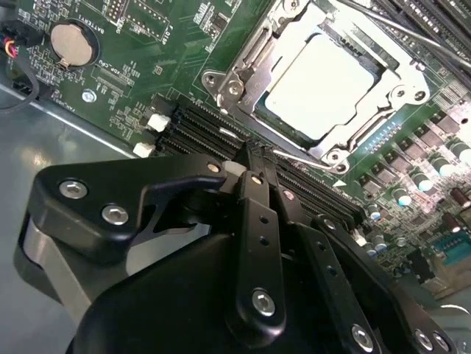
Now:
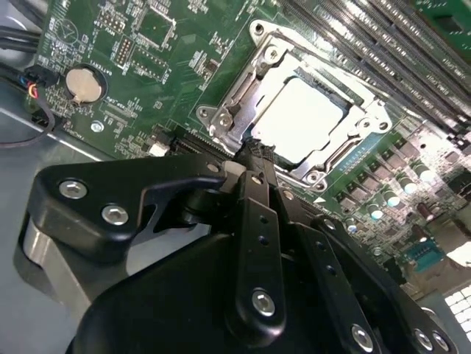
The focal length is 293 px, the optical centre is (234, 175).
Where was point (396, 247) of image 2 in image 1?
[422, 237]
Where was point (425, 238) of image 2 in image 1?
[458, 228]
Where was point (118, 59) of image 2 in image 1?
[111, 13]
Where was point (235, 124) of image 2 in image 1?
[247, 92]
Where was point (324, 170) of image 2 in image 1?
[348, 149]
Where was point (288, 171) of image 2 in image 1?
[306, 149]
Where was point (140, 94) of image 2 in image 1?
[137, 56]
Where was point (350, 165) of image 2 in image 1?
[377, 143]
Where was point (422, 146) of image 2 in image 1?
[464, 121]
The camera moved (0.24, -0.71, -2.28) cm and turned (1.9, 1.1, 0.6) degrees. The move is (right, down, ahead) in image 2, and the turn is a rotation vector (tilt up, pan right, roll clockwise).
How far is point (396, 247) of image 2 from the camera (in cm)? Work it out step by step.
Same point in image 1: (422, 237)
Lens distortion: small
Corrected for the turn = (422, 237) rotated by (-1.9, -1.1, -0.6) degrees = (416, 244)
Shift in x = 416 - 396 = 20 px
Pixels from centre = 416 - 234 = 182 px
Depth = (focal length * move right - pixels from centre * move ahead) / shift = (293 * 0.24 - 182 * (-2.28)) / 20 = (70.32 - (-414.96)) / 20 = 485.28 / 20 = 24.3 cm
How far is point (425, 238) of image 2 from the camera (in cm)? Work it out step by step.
Same point in image 1: (458, 228)
Lens distortion: small
Corrected for the turn = (458, 228) rotated by (-1.9, -1.1, -0.6) degrees = (451, 235)
Shift in x = 451 - 425 = 26 px
Pixels from centre = 451 - 234 = 217 px
Depth = (focal length * move right - pixels from centre * move ahead) / shift = (293 * 0.24 - 217 * (-2.28)) / 26 = (70.32 - (-494.76)) / 26 = 565.08 / 26 = 21.7 cm
